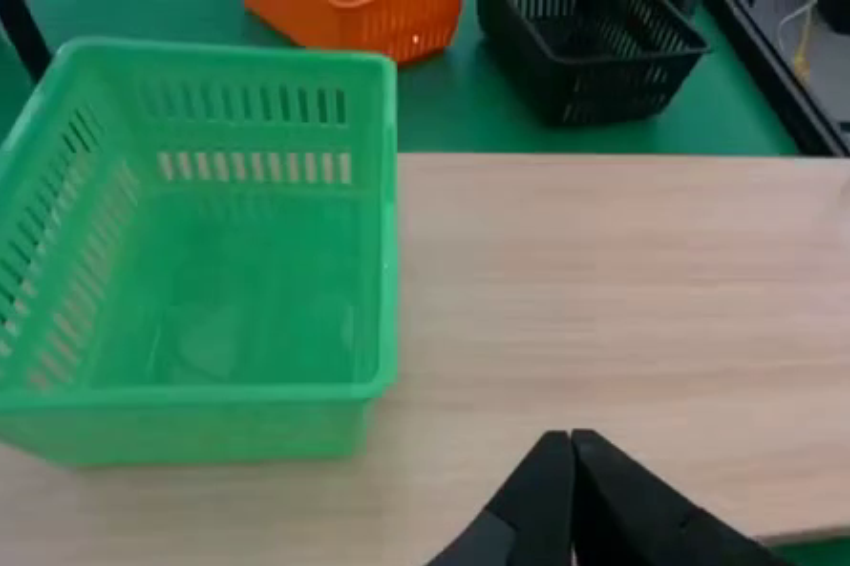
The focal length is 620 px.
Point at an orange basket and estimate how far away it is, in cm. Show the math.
Position in the image: (400, 29)
Endpoints: (279, 32), (453, 32)
Apparent size = 453 - 279 = 174 px
True size ≈ 11.6 cm
Distance = focal length × true size / apparent size = 620 × 11.6 / 174 = 41.3 cm
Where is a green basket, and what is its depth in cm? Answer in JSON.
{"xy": [149, 316], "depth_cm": 22.5}
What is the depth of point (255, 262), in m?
0.247
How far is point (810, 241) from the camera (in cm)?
29.4
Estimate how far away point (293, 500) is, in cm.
19.0
